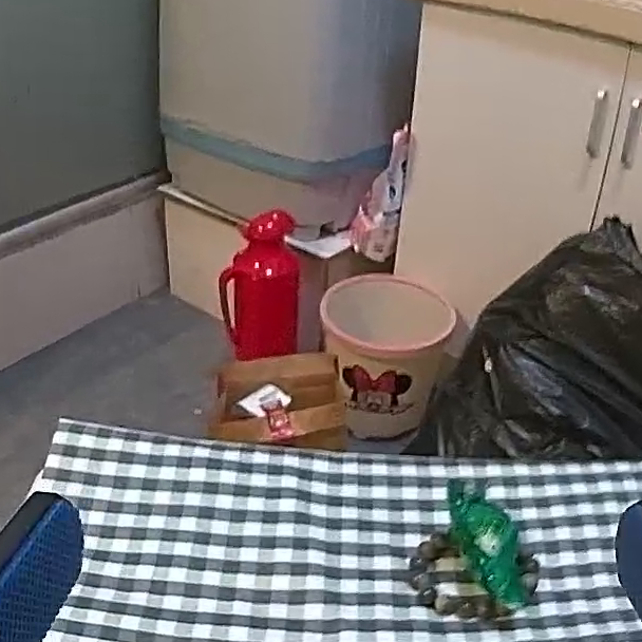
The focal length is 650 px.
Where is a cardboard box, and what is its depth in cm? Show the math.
Pixel: (310, 422)
Edge pixels: (215, 402), (343, 402)
Span in pixels = 343 - 215 = 128 px
Real span ≈ 17.8 cm
Depth = focal length × real span / span in pixels = 650 × 17.8 / 128 = 90.4 cm
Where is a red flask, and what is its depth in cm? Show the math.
Pixel: (264, 280)
Edge pixels: (219, 290), (300, 281)
Span in pixels = √((300 - 219)² + (290 - 281)²) = 81 px
Real span ≈ 14.6 cm
Depth = focal length × real span / span in pixels = 650 × 14.6 / 81 = 117.2 cm
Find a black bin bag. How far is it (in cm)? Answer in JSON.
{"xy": [581, 360], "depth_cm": 89.1}
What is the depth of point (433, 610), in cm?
34.8
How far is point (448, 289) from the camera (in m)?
1.176
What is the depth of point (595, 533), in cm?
39.6
